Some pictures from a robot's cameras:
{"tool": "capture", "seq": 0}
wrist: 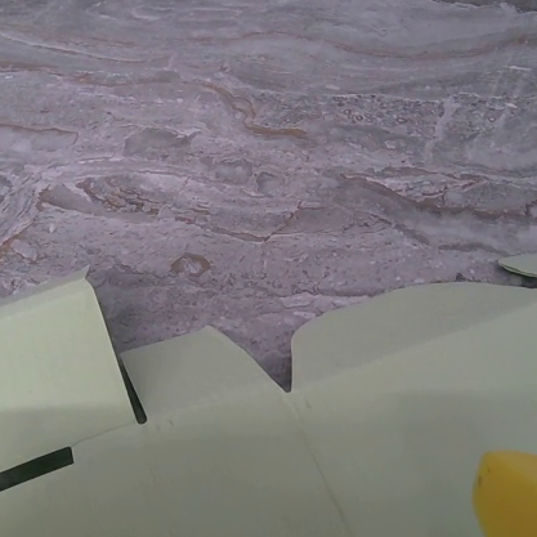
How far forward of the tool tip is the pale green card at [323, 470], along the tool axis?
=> 0.029 m
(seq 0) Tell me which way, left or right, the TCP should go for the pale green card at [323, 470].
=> Right
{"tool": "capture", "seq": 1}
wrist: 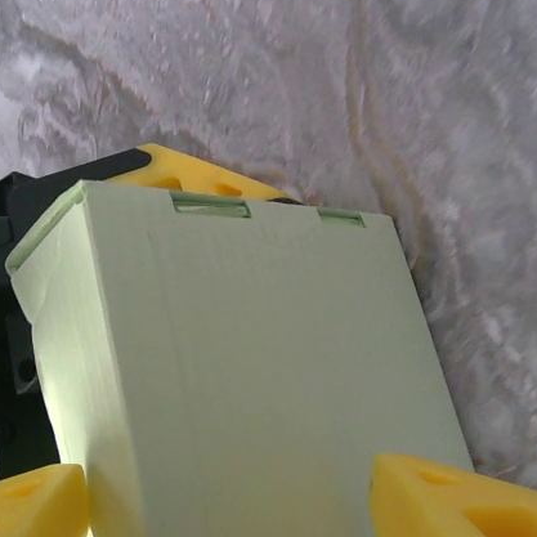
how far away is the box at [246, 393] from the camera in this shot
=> 0.094 m
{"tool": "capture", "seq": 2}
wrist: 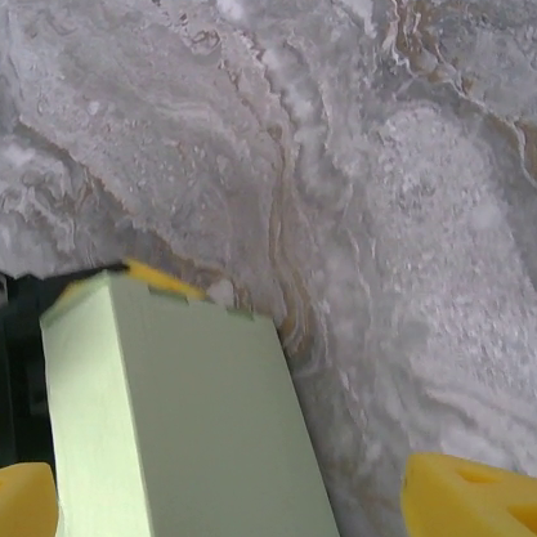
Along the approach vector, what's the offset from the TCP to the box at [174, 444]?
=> 0.050 m
